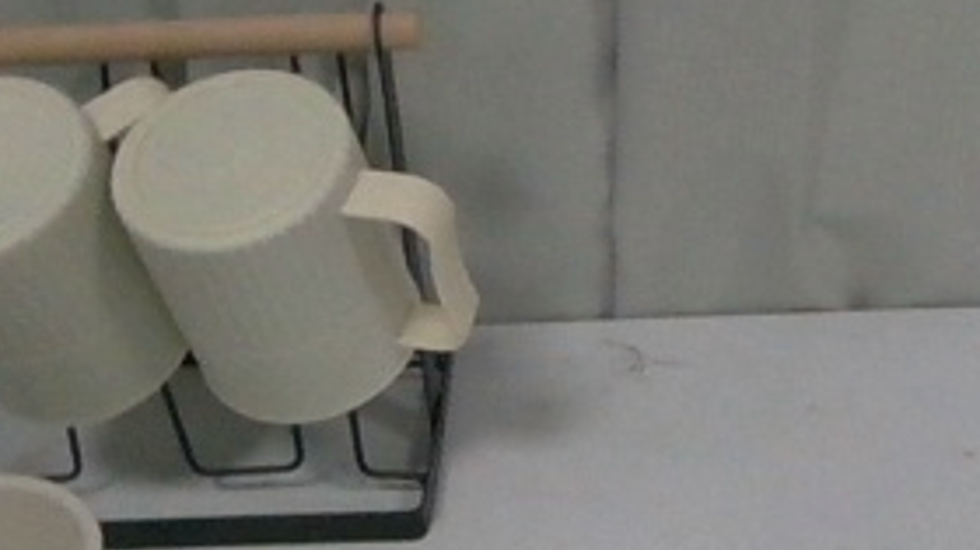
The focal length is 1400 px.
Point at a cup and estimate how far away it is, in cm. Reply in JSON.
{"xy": [250, 197], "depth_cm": 41.5}
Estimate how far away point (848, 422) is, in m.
0.58
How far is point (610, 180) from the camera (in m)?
0.59
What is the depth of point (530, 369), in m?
0.61
